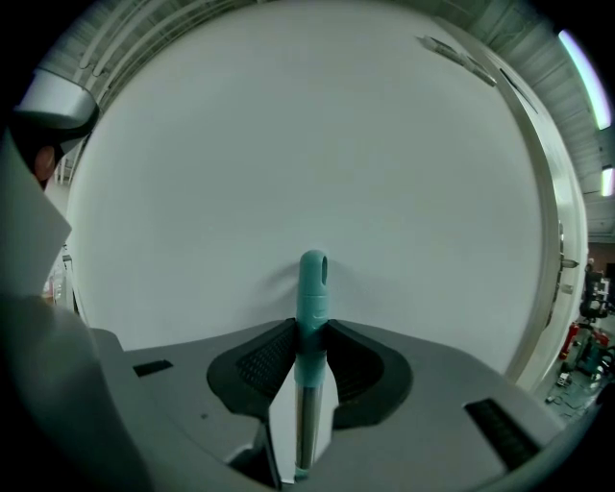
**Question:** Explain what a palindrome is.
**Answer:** A palindrome is a word or phrase that reads the same forwards and backwards.

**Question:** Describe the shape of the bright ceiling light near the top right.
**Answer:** A long, narrow strip

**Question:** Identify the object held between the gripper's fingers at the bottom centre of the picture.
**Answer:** It is the handle end of a tool with a metal shaft.

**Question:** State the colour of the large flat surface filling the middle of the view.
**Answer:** The large flat surface is white.

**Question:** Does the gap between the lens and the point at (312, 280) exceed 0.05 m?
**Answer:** Yes

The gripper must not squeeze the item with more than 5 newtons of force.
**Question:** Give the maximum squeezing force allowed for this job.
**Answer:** 5 newtons

